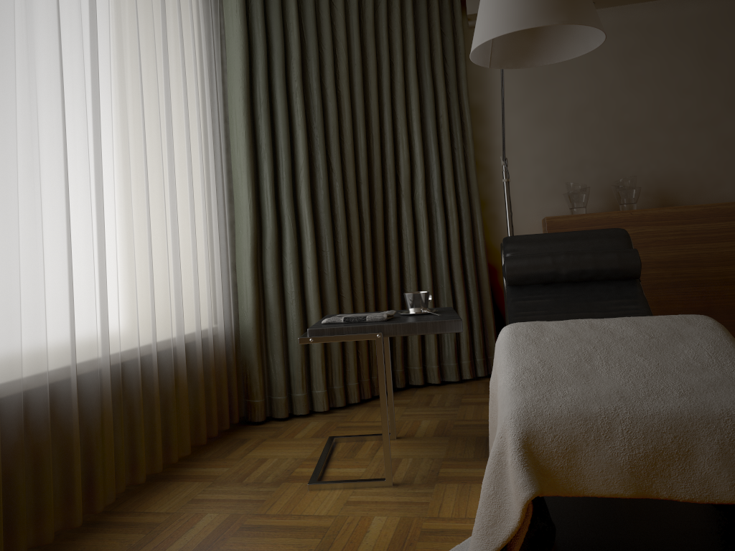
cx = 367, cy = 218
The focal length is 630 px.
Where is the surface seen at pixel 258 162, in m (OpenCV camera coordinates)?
(-0.53, -0.27, 3.08)

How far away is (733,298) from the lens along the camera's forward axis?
10.7 feet

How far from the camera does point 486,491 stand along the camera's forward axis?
1.49 m

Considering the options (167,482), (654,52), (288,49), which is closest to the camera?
(167,482)

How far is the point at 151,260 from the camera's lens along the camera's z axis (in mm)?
2283

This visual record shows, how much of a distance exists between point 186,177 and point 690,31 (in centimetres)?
306

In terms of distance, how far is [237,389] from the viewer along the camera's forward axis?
2.88 metres

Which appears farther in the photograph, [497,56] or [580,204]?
[580,204]

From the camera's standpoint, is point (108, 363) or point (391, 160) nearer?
point (108, 363)

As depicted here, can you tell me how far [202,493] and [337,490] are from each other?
46 cm

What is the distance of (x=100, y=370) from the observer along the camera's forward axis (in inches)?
77.7

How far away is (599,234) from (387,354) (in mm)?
1132

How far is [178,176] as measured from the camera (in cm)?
260

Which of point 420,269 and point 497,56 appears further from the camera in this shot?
point 420,269

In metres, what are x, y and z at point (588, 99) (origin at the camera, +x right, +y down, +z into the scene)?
(1.36, -0.73, 3.89)

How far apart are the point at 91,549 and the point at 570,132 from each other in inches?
129

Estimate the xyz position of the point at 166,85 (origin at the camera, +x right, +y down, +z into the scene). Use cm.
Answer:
(-80, -53, 252)

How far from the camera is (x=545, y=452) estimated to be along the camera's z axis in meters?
1.42

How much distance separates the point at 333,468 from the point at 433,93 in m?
2.21

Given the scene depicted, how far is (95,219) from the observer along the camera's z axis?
201 centimetres

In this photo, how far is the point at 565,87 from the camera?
3919 millimetres

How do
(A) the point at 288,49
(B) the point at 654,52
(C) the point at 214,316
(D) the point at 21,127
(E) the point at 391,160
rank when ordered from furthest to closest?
(B) the point at 654,52 → (E) the point at 391,160 → (A) the point at 288,49 → (C) the point at 214,316 → (D) the point at 21,127

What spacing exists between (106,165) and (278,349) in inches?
50.8
